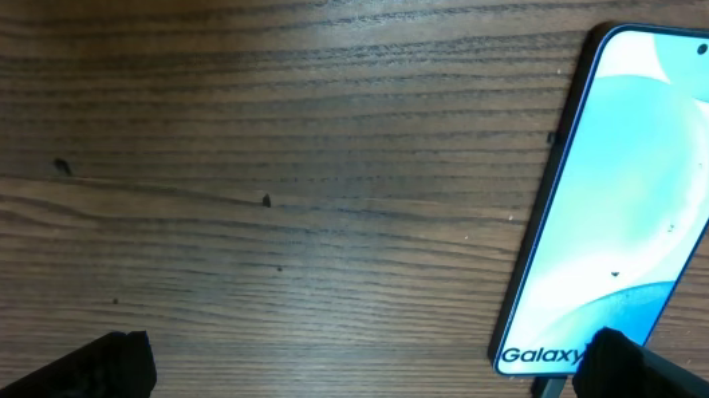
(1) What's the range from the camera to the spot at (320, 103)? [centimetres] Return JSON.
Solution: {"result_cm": 14.6}
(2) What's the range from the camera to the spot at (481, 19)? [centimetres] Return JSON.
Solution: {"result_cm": 14.1}
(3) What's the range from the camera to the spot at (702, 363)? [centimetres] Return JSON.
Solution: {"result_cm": 23.3}
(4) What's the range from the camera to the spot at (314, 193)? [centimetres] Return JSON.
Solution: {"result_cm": 16.0}
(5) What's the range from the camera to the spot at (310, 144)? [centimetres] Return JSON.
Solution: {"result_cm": 15.2}
